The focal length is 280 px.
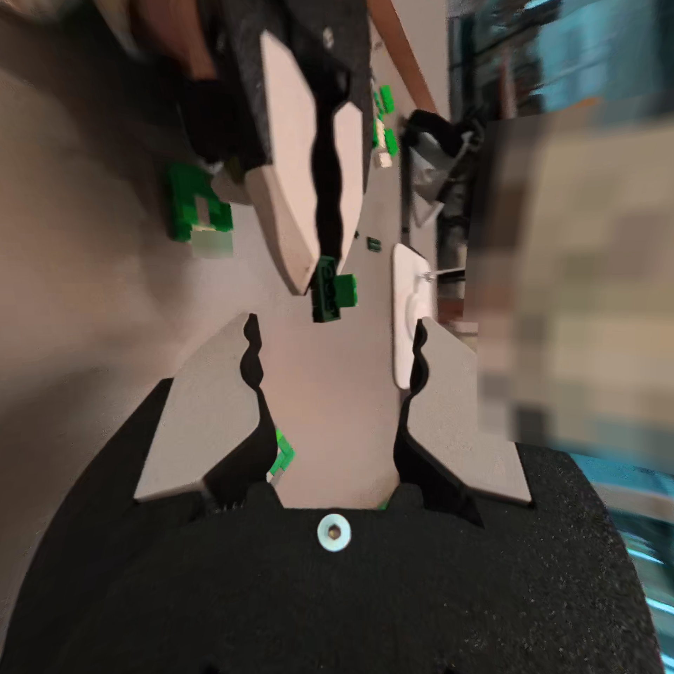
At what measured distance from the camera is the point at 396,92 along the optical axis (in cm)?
44.9

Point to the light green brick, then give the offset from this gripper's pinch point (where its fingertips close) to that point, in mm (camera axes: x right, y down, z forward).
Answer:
(345, 290), offset (4, -13, -4)

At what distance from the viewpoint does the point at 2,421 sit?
0.113 m

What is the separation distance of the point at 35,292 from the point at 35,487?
0.273ft

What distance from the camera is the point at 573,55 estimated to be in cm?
321.0

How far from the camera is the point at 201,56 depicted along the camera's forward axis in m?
0.107

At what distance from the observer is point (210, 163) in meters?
0.125

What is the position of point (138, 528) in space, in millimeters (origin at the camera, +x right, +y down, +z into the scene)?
(-37, 36, 53)

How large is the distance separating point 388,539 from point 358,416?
0.297m

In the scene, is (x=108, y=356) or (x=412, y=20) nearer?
(x=108, y=356)

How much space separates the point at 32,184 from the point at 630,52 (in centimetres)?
511.3

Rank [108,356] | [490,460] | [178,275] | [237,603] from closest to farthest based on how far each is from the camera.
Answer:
1. [237,603]
2. [490,460]
3. [108,356]
4. [178,275]

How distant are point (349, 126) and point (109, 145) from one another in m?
0.123

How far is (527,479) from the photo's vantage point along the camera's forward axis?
6.2cm

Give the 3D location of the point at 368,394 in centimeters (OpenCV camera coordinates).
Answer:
(3.9, 7.3, 35.7)

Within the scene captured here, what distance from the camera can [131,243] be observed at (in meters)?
0.152

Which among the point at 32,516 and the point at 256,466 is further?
the point at 32,516

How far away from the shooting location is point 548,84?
3.349 metres
